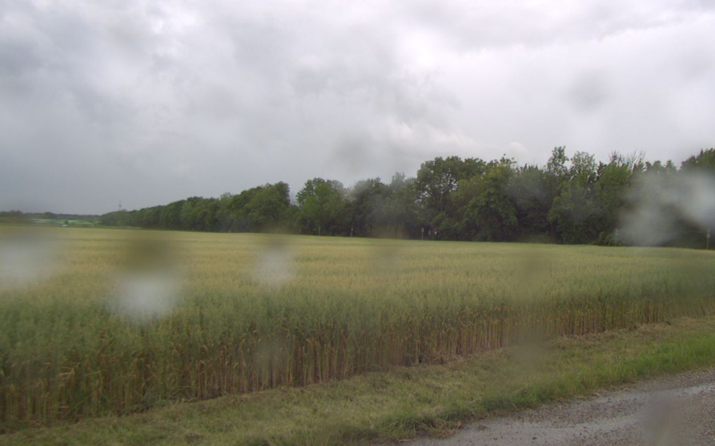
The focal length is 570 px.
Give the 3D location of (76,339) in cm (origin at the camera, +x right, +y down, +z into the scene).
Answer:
(-274, 112, 583)

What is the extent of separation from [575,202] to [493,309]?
237ft

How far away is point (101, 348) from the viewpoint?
610 cm

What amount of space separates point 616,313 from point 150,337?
357 inches

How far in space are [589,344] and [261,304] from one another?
534cm

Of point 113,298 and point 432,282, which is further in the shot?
point 432,282

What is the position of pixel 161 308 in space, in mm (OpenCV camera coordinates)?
(-2222, 951, 6703)

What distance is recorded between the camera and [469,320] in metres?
8.93

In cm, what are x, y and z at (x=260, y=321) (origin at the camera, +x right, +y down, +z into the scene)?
(-112, 112, 672)

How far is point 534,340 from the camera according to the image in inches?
379

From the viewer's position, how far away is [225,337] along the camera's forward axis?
649cm

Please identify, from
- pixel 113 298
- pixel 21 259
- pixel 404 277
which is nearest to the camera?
pixel 113 298

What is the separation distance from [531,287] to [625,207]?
6657cm

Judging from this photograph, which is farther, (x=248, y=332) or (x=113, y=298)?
(x=113, y=298)

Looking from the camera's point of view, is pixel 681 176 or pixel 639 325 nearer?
pixel 639 325

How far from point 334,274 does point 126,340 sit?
6052 millimetres

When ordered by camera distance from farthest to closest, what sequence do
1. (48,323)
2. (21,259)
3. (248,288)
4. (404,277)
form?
(21,259)
(404,277)
(248,288)
(48,323)

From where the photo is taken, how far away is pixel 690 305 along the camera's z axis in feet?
41.6

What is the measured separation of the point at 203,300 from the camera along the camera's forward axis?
736 cm

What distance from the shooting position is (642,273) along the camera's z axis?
13.1 m

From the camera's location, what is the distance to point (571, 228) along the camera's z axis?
7557 centimetres

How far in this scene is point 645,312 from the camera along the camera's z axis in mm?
11807

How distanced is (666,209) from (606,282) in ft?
204
